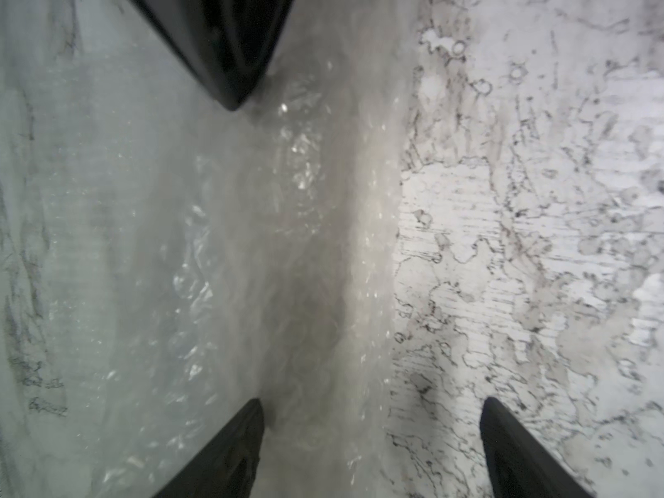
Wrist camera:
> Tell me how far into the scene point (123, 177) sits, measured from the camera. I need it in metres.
0.201m.
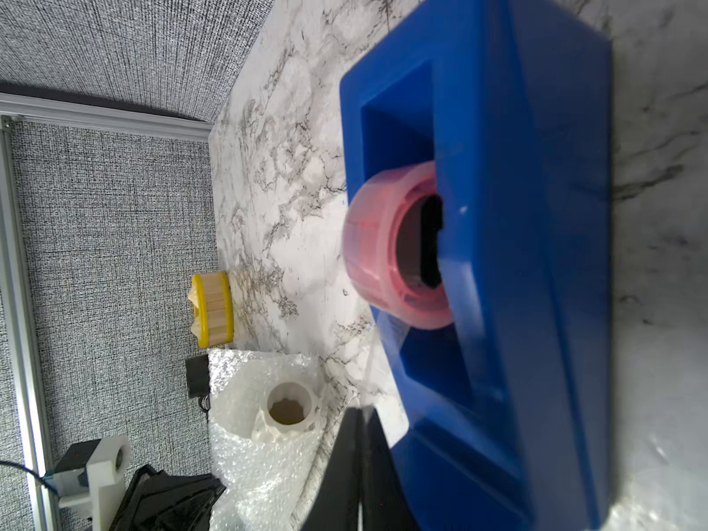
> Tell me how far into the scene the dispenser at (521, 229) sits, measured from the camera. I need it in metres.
0.068m.
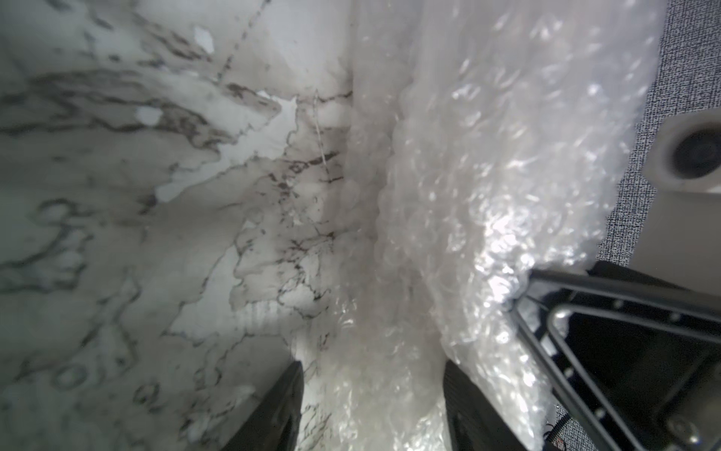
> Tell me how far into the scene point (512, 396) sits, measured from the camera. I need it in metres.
0.095m.
